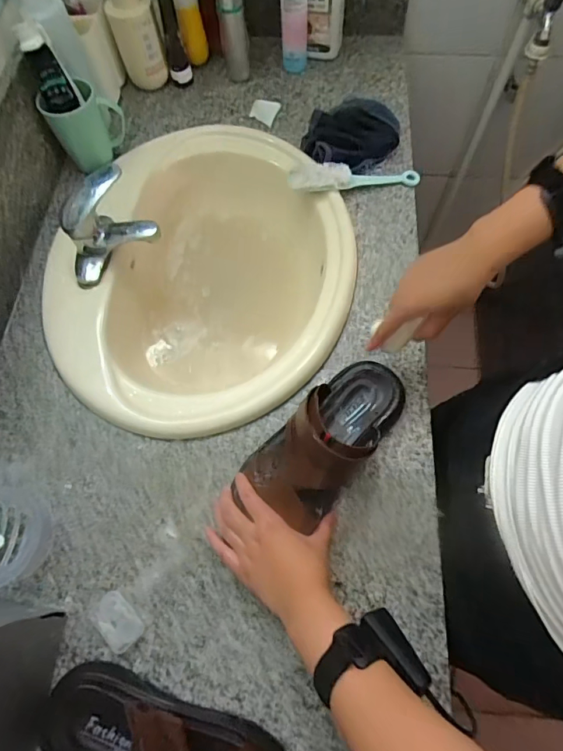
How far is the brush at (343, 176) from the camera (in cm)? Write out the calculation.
Edges: (288, 176), (419, 176)
True size across the view ≈ 20.5 cm
Size in the image = 419 - 288 = 131 px
Focal length ≈ 450 px
Depth = focal length * true size / size in the image = 450 * 20.5 / 131 = 70.4 cm
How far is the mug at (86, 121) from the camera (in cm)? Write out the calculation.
Edges: (37, 92), (90, 173)
True size across the view ≈ 15.6 cm
Size in the image = sqrt((90 - 37)^2 + (173 - 92)^2) = 97 px
Depth = focal length * true size / size in the image = 450 * 15.6 / 97 = 72.4 cm
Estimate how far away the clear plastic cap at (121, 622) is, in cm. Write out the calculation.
Edges: (102, 597), (133, 644)
True size across the view ≈ 6.2 cm
Size in the image = sqrt((133 - 102)^2 + (644 - 597)^2) = 56 px
Depth = focal length * true size / size in the image = 450 * 6.2 / 56 = 49.8 cm
